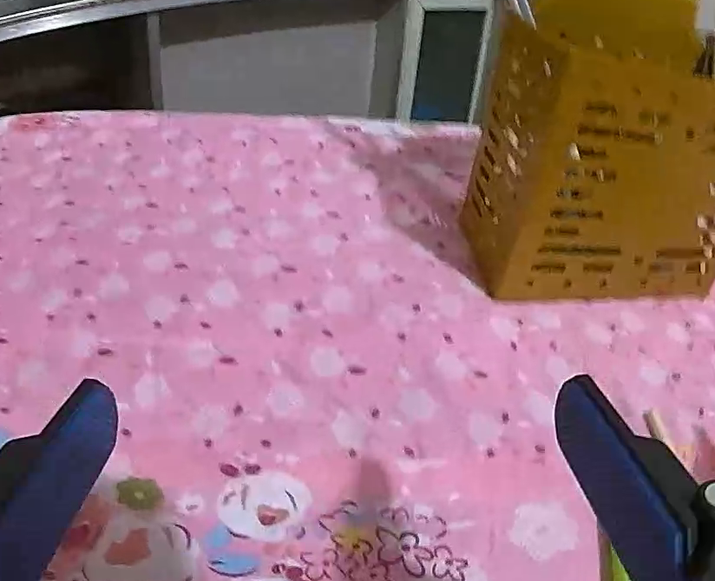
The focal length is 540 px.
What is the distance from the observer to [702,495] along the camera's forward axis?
69 mm

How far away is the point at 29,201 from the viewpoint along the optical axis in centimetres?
28.0

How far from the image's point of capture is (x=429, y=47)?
120.6cm

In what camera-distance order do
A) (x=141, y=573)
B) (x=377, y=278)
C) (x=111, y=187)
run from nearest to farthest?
1. (x=141, y=573)
2. (x=377, y=278)
3. (x=111, y=187)

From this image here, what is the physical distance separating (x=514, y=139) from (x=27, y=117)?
0.36m

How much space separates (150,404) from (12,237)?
0.14 metres

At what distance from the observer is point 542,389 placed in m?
0.22

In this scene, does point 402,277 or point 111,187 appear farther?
point 111,187

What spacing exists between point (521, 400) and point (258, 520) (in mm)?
116

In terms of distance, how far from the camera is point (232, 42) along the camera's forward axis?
3.138ft

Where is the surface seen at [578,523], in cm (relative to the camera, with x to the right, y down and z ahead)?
(8.1, 8.7, 17.2)

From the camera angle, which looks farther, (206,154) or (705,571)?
(206,154)

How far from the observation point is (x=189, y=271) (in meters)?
0.25

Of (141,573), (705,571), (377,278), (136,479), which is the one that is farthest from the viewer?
(377,278)

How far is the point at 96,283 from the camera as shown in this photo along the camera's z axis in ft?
0.78

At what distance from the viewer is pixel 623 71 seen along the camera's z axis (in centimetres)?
18.6

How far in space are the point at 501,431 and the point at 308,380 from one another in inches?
3.12

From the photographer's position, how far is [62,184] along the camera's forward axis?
29.8 cm

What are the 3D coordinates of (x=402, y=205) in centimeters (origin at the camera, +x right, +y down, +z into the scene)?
(2.7, -5.0, 31.6)

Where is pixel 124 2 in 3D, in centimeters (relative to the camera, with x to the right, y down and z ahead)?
(-38.0, -46.4, 72.4)

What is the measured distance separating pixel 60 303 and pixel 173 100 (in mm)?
835

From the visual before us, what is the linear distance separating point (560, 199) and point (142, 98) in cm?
88.6

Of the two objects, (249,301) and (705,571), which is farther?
(249,301)
